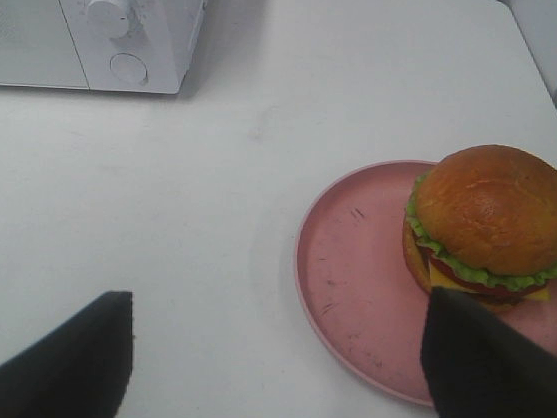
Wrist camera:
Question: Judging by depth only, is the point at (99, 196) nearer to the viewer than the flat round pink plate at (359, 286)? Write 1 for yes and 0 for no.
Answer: 0

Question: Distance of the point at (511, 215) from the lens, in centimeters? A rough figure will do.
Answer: 31 cm

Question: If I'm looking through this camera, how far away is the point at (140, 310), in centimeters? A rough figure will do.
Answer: 38 cm

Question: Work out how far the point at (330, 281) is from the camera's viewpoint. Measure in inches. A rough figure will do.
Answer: 15 in

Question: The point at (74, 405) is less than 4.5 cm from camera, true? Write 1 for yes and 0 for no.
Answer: 0

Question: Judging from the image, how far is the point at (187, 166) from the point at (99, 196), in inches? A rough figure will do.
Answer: 3 in

